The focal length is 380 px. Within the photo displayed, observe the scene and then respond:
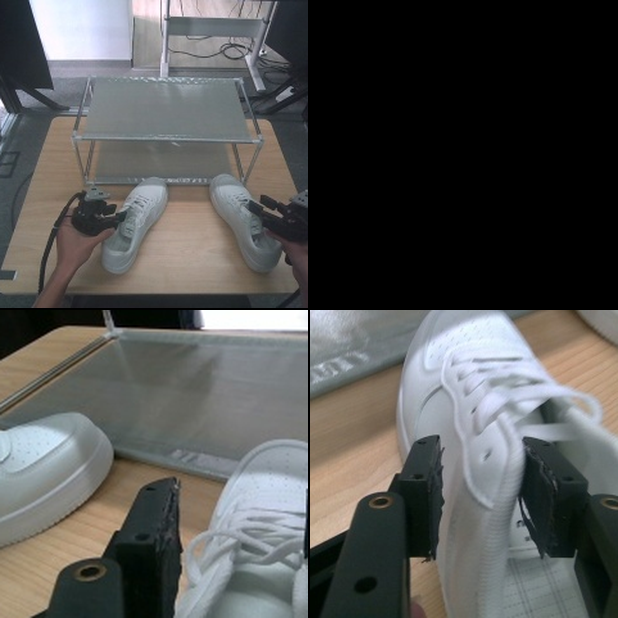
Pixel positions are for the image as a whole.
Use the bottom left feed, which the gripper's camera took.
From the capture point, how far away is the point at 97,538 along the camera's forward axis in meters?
0.306

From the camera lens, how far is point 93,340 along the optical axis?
0.632 meters

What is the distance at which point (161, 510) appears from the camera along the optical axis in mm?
86

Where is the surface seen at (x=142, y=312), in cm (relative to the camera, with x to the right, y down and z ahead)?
(-4.1, -66.4, 173.9)

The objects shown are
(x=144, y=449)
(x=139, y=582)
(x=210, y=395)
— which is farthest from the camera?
(x=210, y=395)

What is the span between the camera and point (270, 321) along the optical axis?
6.153 ft

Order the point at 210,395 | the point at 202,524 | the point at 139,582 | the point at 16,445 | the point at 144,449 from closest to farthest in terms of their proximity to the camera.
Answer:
the point at 139,582
the point at 202,524
the point at 16,445
the point at 144,449
the point at 210,395

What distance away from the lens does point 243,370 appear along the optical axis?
450 mm

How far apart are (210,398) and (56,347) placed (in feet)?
1.136

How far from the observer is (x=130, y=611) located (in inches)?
3.01

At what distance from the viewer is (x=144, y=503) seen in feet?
0.298

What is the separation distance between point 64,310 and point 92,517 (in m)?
1.496

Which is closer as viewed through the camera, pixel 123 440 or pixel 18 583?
pixel 18 583

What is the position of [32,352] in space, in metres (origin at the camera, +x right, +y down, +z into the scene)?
(-0.194, -0.180, 0.669)

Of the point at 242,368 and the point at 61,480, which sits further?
the point at 242,368

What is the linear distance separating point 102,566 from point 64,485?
0.848ft

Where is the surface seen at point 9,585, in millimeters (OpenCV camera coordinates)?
(-105, 90, 294)

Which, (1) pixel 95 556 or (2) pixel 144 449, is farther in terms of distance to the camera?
(2) pixel 144 449

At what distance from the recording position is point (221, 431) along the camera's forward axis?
367 mm

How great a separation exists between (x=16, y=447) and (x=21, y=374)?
12.84 inches

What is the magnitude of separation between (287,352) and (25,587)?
381 millimetres

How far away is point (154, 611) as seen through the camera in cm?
7.6

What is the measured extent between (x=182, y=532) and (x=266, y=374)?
0.239 m
